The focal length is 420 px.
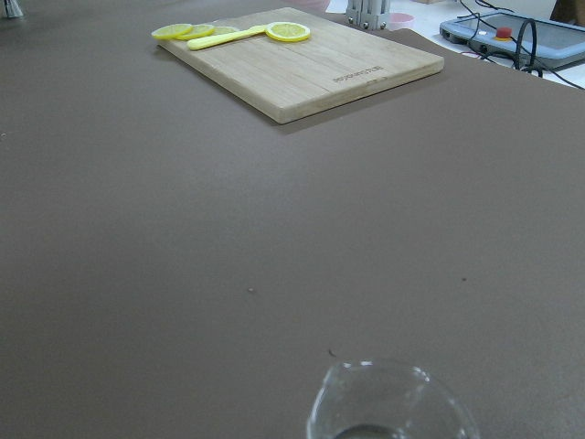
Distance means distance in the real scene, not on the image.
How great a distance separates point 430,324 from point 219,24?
56.7cm

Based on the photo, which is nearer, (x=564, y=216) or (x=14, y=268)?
(x=14, y=268)

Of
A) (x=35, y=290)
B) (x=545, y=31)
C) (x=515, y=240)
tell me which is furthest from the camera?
(x=545, y=31)

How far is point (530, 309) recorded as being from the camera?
9.19 inches

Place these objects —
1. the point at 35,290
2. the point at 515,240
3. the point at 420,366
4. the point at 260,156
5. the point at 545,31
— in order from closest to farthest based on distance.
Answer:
the point at 420,366 < the point at 35,290 < the point at 515,240 < the point at 260,156 < the point at 545,31

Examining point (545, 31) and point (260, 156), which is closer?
point (260, 156)

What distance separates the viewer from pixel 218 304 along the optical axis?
24.0cm

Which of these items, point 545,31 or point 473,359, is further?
point 545,31

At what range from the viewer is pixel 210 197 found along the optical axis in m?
0.320

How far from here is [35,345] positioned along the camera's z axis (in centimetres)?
21.9

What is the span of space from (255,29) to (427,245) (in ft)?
1.445

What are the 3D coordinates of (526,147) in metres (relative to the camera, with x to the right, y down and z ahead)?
(0.205, -0.062, 0.372)

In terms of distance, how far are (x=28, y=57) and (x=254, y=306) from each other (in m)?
0.557

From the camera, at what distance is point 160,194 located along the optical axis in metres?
0.323

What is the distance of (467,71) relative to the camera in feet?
1.688

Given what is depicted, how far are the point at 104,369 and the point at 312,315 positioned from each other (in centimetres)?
10.8

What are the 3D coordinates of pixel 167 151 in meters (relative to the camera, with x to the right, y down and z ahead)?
(-0.111, -0.059, 0.374)

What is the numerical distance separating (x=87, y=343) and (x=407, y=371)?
0.163m

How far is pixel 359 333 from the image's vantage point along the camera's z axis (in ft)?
0.732

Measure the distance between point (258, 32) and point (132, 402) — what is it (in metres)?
0.517

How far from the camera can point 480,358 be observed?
0.211 m

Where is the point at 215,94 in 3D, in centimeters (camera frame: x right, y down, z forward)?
(-8.7, -13.8, 47.1)

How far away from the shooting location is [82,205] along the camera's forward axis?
1.031ft
